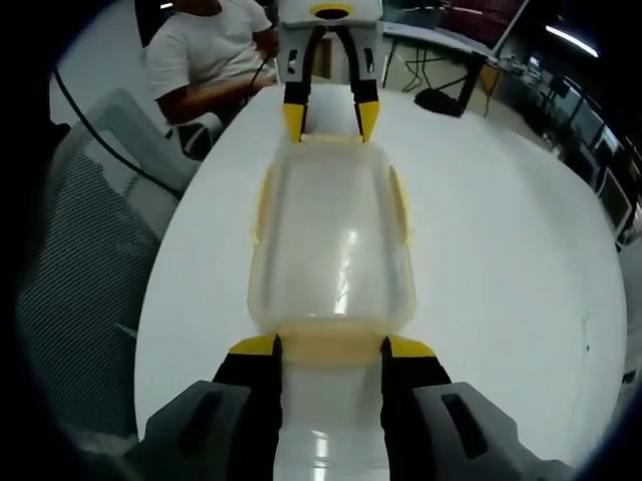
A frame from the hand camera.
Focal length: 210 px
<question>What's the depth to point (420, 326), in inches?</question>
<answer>That's 5.5 inches.</answer>
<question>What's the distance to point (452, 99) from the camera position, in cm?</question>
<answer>Somewhere near 28.4 centimeters.</answer>
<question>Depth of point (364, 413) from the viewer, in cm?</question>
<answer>About 11.2 centimeters.</answer>
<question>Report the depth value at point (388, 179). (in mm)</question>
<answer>I'd estimate 197 millimeters.</answer>
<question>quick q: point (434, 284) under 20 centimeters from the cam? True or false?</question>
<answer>True</answer>
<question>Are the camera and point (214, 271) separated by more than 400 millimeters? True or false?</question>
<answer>False</answer>
